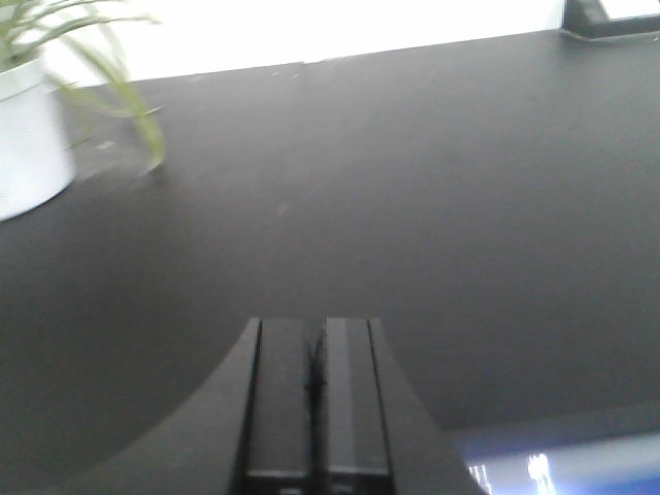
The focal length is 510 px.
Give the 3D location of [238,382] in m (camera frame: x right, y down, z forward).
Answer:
(-0.014, 0.028, 0.092)

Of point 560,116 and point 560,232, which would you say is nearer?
point 560,232

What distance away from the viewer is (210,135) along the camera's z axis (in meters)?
0.620

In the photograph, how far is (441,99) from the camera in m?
0.638

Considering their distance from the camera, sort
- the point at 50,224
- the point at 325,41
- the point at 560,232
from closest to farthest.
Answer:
the point at 560,232, the point at 50,224, the point at 325,41

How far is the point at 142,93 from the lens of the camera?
0.777 metres

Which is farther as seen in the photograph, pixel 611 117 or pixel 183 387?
pixel 611 117

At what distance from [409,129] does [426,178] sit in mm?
118

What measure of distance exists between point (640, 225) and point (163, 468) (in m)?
0.406

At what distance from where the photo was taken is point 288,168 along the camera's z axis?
0.523 m

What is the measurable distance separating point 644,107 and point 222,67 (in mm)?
588

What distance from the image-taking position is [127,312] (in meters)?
0.357

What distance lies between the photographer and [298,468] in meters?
0.075

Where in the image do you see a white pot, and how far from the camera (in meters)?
[31, 135], 0.474 meters

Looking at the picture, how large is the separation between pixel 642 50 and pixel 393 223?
1.757ft

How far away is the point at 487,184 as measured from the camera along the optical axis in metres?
0.453

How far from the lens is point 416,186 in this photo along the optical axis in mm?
466

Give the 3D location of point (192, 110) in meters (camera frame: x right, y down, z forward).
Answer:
(-0.172, -0.156, 0.700)
